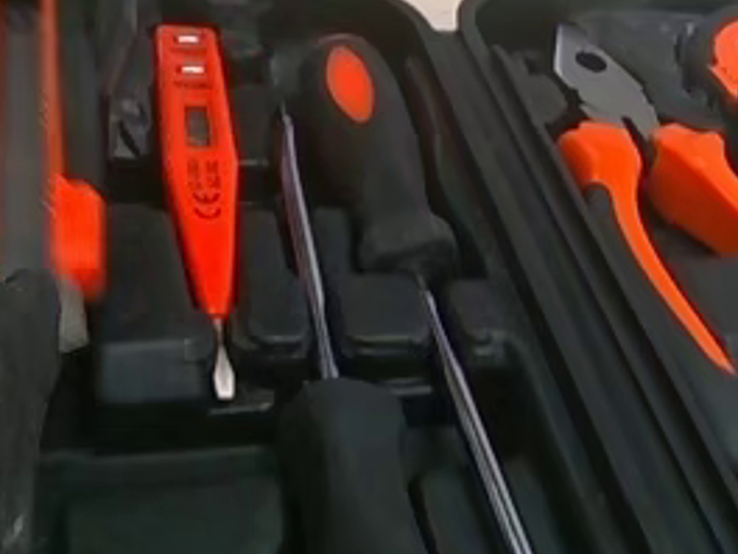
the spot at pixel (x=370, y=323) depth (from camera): 8.6 inches
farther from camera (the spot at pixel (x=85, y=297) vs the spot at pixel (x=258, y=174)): the spot at pixel (x=258, y=174)
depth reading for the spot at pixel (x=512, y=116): 10.6 inches
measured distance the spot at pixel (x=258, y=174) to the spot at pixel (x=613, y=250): 3.3 inches
